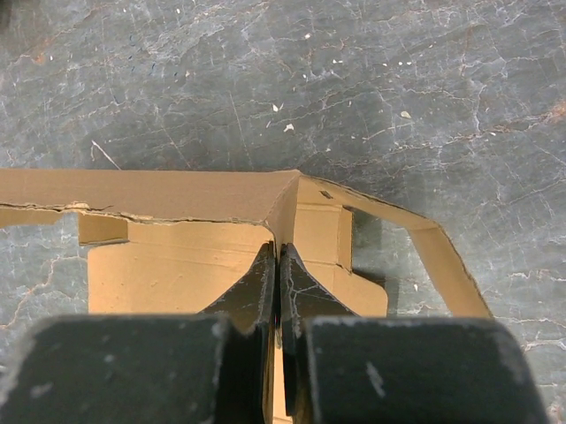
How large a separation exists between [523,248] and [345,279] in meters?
0.16

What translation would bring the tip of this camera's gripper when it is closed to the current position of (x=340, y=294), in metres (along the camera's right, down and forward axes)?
(0.058, 0.063, 0.190)

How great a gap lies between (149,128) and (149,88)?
45 mm

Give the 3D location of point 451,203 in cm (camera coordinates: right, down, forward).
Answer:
(15.2, -0.9, 31.0)

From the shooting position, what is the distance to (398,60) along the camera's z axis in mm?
313

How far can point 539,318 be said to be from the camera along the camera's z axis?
29.7 cm

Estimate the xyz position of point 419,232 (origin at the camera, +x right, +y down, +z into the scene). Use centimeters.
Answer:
(12.6, 1.8, 31.7)

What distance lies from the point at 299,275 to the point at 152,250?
1.109 feet

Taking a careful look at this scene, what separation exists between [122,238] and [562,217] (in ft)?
1.45

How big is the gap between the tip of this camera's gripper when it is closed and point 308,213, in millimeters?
198

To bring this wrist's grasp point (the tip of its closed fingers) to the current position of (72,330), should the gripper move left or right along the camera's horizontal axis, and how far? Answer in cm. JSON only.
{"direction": "left", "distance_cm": 1.9}

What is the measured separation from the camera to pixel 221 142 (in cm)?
37.2

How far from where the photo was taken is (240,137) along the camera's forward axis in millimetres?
365

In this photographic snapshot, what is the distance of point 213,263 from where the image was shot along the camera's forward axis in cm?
38.1

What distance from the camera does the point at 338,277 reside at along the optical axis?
1.113 feet

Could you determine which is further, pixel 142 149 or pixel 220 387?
pixel 142 149

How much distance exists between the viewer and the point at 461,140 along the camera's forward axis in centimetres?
30.3

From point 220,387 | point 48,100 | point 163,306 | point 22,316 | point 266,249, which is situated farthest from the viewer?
point 22,316

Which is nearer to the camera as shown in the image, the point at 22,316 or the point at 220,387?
the point at 220,387

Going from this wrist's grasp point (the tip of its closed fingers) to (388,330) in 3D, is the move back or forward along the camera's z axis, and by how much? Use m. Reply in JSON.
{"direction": "back", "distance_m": 0.116}

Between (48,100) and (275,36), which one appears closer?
(275,36)

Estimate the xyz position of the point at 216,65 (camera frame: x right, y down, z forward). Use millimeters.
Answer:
(-71, -157, 366)

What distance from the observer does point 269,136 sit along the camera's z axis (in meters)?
0.35

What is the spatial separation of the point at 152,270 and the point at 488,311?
1.150 ft

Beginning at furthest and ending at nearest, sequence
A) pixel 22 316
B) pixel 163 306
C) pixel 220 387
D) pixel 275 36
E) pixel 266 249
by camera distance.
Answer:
1. pixel 22 316
2. pixel 163 306
3. pixel 275 36
4. pixel 266 249
5. pixel 220 387

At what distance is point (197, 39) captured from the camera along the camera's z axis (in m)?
0.37

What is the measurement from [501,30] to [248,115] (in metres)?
0.24
